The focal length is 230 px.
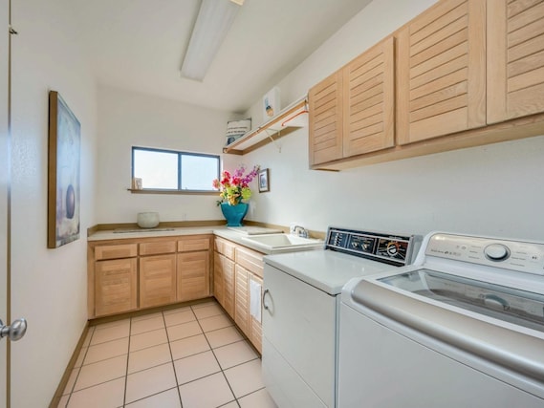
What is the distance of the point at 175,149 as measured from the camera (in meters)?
3.38

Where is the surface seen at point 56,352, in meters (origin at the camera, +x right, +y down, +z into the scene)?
(-1.35, 0.93, 1.51)

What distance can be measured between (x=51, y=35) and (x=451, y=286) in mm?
2494

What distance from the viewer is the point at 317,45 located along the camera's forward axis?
2096 millimetres

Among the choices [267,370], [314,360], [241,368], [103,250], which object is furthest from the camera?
[103,250]

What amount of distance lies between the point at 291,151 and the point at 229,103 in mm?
1516

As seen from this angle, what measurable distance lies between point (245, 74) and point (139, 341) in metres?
2.90

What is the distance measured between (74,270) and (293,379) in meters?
1.87

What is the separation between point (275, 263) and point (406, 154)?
955 mm

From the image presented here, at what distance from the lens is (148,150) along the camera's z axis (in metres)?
3.29

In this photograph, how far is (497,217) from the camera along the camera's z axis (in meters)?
1.03

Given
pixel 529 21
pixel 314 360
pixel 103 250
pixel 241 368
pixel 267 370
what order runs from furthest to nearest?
pixel 103 250
pixel 241 368
pixel 267 370
pixel 314 360
pixel 529 21

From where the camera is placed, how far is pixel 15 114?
1.05 metres

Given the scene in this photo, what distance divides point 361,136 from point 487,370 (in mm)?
1107

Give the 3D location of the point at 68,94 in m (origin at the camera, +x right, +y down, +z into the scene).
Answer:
(-1.48, -0.80, 1.75)

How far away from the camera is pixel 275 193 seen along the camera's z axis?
9.20ft

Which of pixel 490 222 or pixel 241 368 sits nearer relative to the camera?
pixel 490 222

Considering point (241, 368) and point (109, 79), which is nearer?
point (241, 368)

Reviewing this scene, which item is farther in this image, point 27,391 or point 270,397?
point 270,397

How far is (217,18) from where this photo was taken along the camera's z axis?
1.77m

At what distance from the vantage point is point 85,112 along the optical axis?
2.30 meters

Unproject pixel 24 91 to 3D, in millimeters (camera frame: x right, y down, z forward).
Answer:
(-1148, -525, 1124)

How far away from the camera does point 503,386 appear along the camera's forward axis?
48 cm
